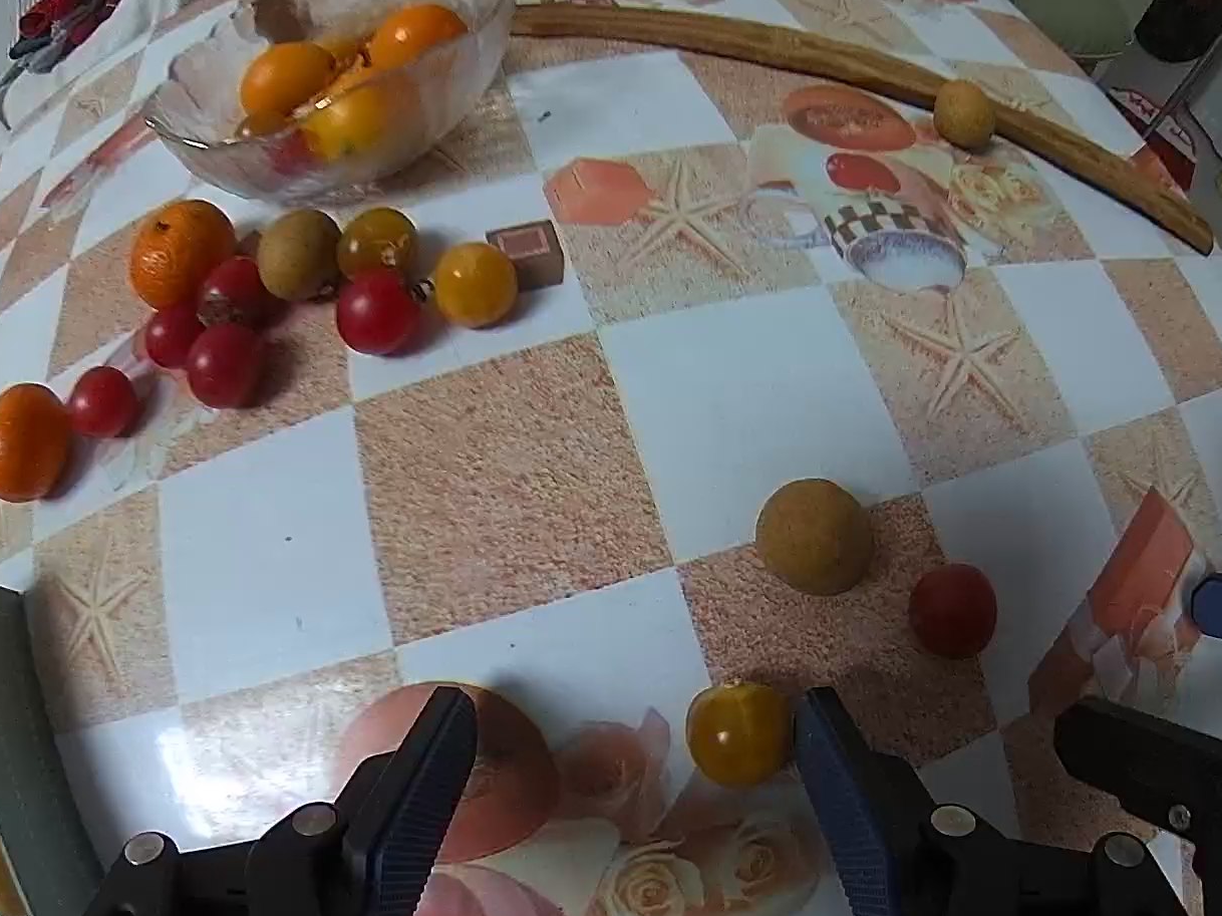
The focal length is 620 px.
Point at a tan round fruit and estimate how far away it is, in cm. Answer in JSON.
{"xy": [815, 533], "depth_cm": 11.8}
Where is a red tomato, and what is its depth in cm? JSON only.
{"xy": [229, 351], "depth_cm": 12.8}
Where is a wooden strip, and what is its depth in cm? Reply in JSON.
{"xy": [714, 34], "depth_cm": 17.7}
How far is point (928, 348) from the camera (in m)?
0.15
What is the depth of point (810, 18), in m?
0.20
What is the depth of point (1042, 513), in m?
0.14
